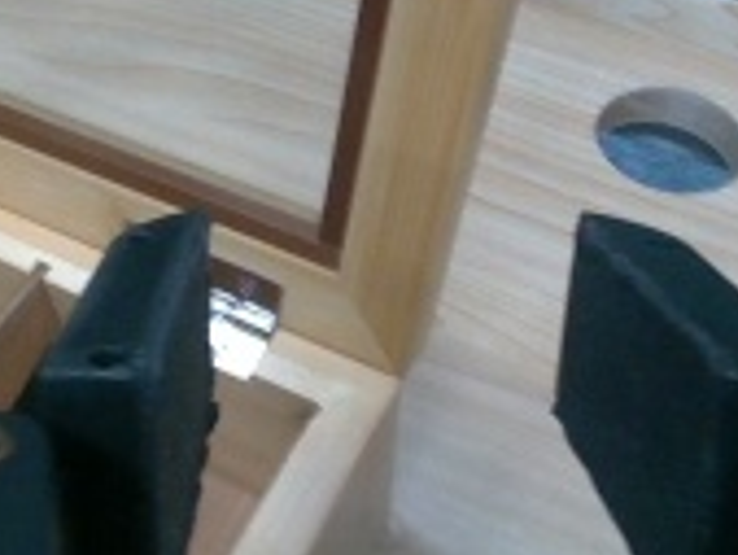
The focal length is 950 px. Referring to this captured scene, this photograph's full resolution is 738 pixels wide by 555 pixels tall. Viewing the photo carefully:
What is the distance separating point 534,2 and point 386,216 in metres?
0.225

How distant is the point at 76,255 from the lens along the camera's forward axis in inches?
7.87

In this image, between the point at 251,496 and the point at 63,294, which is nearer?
the point at 63,294

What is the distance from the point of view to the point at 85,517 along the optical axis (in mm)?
75

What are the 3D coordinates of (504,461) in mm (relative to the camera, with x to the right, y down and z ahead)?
(35, 48, 255)

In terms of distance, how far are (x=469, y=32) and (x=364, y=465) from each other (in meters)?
0.082

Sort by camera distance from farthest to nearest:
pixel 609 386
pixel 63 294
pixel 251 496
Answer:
pixel 251 496
pixel 63 294
pixel 609 386

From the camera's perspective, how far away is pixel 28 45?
21.5 cm

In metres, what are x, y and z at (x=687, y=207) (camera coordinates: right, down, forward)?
(0.100, -0.022, 0.307)

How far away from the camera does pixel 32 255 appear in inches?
7.86

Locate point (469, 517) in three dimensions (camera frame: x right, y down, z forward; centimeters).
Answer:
(2.5, 6.1, 24.5)

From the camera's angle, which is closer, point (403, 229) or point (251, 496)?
point (403, 229)

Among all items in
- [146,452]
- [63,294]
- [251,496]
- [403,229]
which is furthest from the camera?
[251,496]

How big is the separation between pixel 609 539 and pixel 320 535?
0.336 ft

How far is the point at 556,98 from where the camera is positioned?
1.103ft

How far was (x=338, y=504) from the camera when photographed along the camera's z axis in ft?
0.564

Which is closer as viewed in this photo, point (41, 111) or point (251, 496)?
point (41, 111)

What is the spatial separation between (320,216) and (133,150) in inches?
1.76

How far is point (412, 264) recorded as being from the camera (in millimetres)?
176

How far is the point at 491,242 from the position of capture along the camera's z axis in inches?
11.73

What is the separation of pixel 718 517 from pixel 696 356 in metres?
0.013

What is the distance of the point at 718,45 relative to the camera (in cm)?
35.3

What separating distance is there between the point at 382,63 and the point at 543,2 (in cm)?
22.9
